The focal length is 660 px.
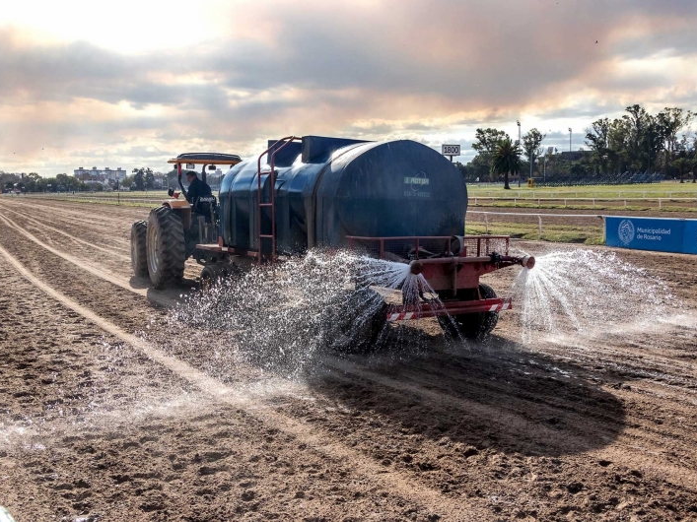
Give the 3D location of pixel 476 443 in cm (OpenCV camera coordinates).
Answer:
(96, 138, 496)

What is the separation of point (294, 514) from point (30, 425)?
107 inches

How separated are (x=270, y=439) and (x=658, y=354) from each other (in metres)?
4.89

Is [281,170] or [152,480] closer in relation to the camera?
[152,480]

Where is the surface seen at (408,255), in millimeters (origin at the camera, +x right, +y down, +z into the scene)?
(735, -67, 8041)

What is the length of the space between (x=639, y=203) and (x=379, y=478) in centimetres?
3451

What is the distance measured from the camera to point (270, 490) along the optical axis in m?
4.19

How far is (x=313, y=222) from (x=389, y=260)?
1.31 metres

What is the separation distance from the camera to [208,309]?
10.3 m

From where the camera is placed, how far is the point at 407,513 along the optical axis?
391 cm

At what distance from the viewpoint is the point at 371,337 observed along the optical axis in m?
7.56

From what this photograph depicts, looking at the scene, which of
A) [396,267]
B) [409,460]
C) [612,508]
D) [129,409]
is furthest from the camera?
[396,267]

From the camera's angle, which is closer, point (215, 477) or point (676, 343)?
point (215, 477)

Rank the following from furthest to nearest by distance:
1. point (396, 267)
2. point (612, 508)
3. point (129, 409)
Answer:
1. point (396, 267)
2. point (129, 409)
3. point (612, 508)

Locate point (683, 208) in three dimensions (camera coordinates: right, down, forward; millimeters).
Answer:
(14481, -2280, 28563)

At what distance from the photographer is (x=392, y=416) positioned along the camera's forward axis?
5.57m

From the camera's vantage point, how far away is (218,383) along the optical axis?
652 cm

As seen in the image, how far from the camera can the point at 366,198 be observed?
8214mm

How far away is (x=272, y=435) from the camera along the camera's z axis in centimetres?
513

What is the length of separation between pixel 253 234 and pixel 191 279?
4.08 meters

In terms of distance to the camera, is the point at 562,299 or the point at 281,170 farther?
the point at 562,299

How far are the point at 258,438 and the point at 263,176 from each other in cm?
553

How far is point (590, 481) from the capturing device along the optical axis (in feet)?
14.2
